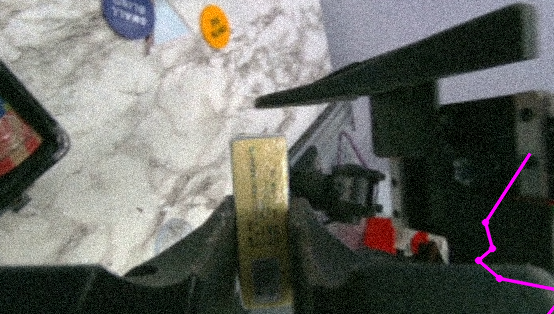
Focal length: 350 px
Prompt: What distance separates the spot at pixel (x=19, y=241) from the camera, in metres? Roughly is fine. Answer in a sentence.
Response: The camera depth at the spot at pixel (x=19, y=241) is 0.25 meters.

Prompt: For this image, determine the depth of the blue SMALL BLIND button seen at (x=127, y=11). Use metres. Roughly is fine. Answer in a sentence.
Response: From the look of it, the blue SMALL BLIND button seen at (x=127, y=11) is 0.31 meters from the camera.

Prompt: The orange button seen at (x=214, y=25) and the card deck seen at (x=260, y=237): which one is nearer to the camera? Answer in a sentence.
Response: Measured from the camera, the closer of the orange button seen at (x=214, y=25) and the card deck seen at (x=260, y=237) is the card deck.

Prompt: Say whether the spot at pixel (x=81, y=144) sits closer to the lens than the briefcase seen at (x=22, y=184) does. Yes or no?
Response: No

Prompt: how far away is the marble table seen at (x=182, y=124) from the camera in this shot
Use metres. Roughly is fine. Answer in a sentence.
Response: The camera sees the marble table seen at (x=182, y=124) at a depth of 0.38 meters.

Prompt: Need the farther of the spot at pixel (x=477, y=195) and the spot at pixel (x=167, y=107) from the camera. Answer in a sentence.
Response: Comparing the spot at pixel (x=167, y=107) and the spot at pixel (x=477, y=195), the more distant object is the spot at pixel (x=167, y=107).

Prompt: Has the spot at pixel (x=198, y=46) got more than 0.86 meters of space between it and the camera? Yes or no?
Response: No

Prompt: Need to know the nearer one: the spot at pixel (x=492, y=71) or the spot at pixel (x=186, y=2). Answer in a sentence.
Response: Of the spot at pixel (x=492, y=71) and the spot at pixel (x=186, y=2), the shallower in depth is the spot at pixel (x=186, y=2).

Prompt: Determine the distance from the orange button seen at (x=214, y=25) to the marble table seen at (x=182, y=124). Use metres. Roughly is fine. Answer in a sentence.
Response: In the real scene, the orange button seen at (x=214, y=25) and the marble table seen at (x=182, y=124) are separated by 0.13 meters, point to point.

